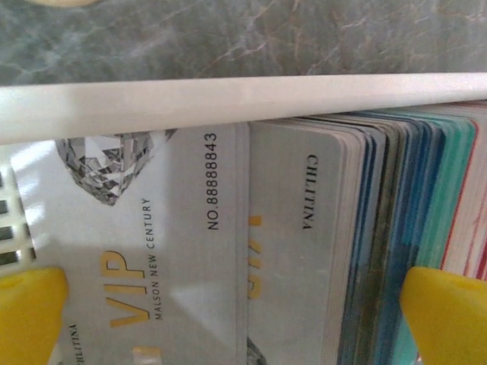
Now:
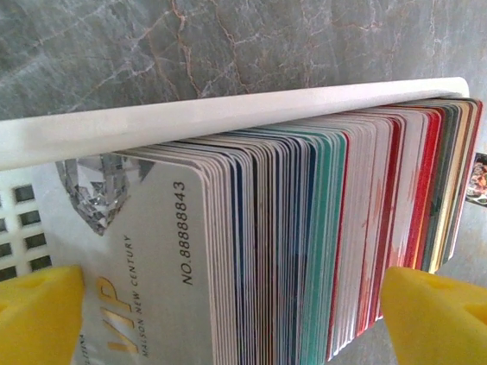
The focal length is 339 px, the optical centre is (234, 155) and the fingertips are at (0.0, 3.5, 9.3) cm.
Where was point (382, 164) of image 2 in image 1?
out of view
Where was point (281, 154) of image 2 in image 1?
[411, 136]
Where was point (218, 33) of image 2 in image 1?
[327, 15]
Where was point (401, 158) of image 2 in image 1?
out of view
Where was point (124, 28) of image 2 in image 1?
[244, 5]
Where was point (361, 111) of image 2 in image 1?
[476, 103]
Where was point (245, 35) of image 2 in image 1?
[352, 19]
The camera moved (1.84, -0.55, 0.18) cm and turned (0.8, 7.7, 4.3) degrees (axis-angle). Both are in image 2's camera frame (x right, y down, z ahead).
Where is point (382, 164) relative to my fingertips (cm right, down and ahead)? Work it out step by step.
Match in image 1: out of view, so can't triangulate
Depth by eye ≈ 10.7 cm
Right of the camera = (x - centre x) · depth / focal length = (382 - 234) · 10.7 / 339 = 4.7 cm
Down from the camera = (y - centre y) · depth / focal length = (164 - 155) · 10.7 / 339 = 0.3 cm
From the fingertips = (right, down, depth) - fingertips = (4.7, 0.3, 10.7) - (0.0, 3.5, 9.3) = (4.7, -3.2, 1.4) cm
If I closed now, would that point be between the fingertips? no
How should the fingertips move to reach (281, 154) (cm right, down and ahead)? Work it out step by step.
Match in image 1: (411, 136)
Lens distortion: small
Without the rotation = (411, 136) rotated by (-0.8, -7.7, -4.3) degrees = (355, 131)
Shift in x = 355 - 281 = 74 px
Pixels from centre = 355 - 234 = 121 px
Depth = (focal length · move right - pixels from centre · move ahead) / shift = (339 · 1.84 - 121 · 0.18) / 74 = (623.76 - 21.78) / 74 = 601.98 / 74 = 8.1 cm
Right of the camera = (x - centre x) · depth / focal length = (281 - 234) · 8.1 / 339 = 1.1 cm
Down from the camera = (y - centre y) · depth / focal length = (154 - 155) · 8.1 / 339 = 0.0 cm
From the fingertips = (right, down, depth) - fingertips = (1.1, 0.0, 8.1) - (0.0, 3.5, 9.3) = (1.1, -3.5, -1.2) cm
If I closed now, would that point be between the fingertips? no
